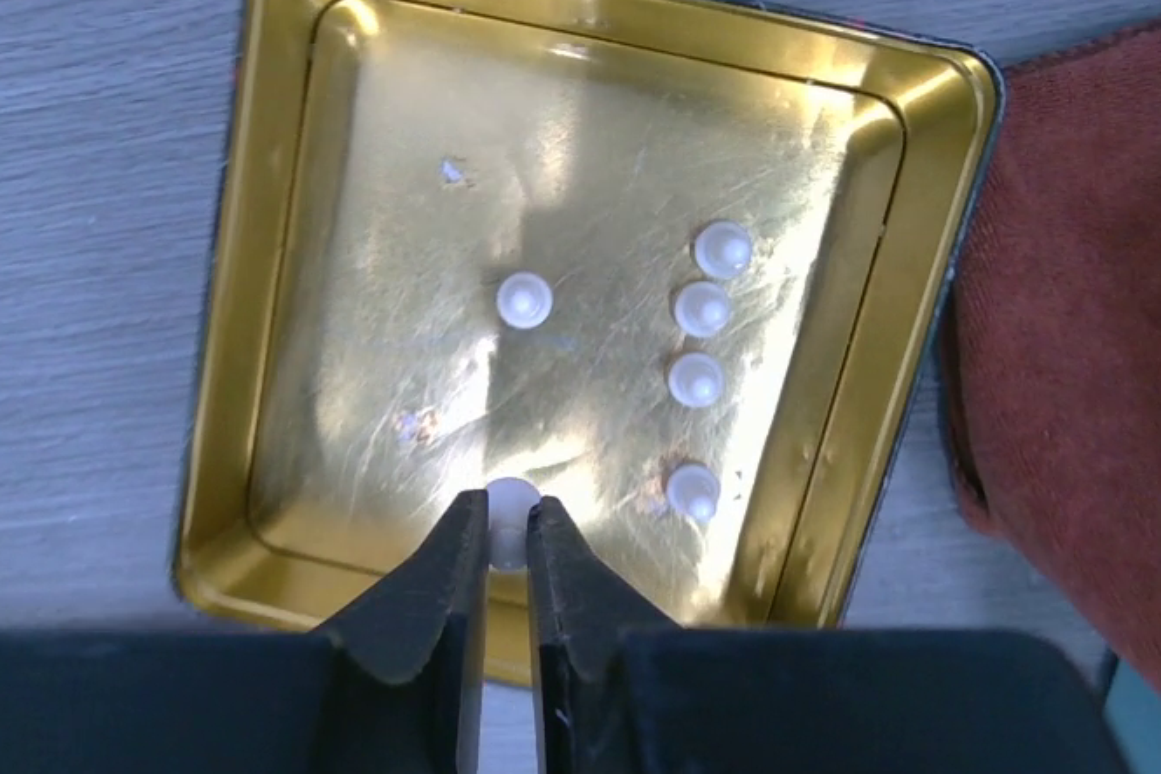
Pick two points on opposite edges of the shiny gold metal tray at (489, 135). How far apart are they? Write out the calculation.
Real size: about 17.0 cm
Edges: (214, 275), (915, 369)
Size in the image = sqrt((915 - 214)^2 + (369 - 275)^2) = 707 px
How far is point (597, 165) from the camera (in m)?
0.215
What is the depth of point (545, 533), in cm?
11.5
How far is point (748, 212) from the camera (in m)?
0.214
